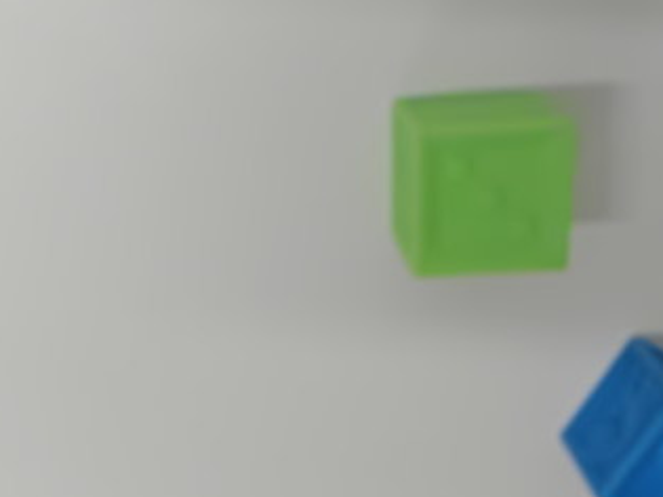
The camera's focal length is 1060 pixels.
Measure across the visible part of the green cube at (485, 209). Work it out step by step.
Real span: about 7.0 cm
Edge pixels: (485, 93), (485, 274)
Span in the image = 274 - 93 = 181 px
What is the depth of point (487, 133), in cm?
36.2
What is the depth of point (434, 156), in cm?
36.6
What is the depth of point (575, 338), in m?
0.45
